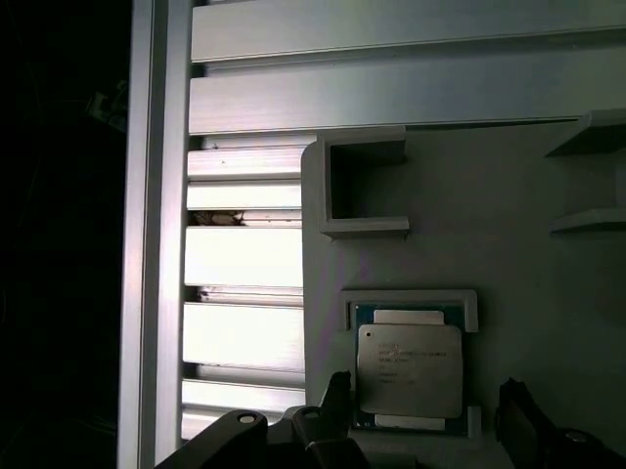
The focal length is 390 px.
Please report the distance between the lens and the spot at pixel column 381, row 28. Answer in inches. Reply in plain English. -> Seen from the camera, the spot at pixel column 381, row 28 lies at a depth of 7.3 inches.
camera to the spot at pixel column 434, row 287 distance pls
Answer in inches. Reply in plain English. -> The distance between the camera and the spot at pixel column 434, row 287 comes out to 6.5 inches.
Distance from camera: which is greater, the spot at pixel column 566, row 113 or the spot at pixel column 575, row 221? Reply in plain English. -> Of the spot at pixel column 566, row 113 and the spot at pixel column 575, row 221, the camera is farther from the spot at pixel column 566, row 113.
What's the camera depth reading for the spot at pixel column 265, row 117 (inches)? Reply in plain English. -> The distance from the camera to the spot at pixel column 265, row 117 is 7.7 inches.
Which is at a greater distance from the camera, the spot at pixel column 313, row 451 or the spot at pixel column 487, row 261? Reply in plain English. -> Between the spot at pixel column 313, row 451 and the spot at pixel column 487, row 261, the object deeper in the scene is the spot at pixel column 487, row 261.
